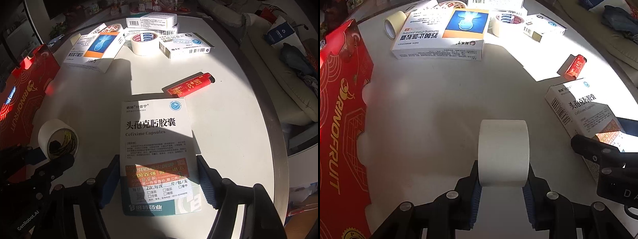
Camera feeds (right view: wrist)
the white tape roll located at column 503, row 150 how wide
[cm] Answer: 2.9 cm.
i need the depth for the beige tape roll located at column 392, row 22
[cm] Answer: 16.7 cm.
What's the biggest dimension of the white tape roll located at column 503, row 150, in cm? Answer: 4.1 cm.
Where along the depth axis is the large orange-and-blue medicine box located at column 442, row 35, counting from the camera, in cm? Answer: 16.3 cm.
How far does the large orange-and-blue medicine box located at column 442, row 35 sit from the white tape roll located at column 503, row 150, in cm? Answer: 16.5 cm.
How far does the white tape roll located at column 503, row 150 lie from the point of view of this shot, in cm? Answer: 8.6 cm.
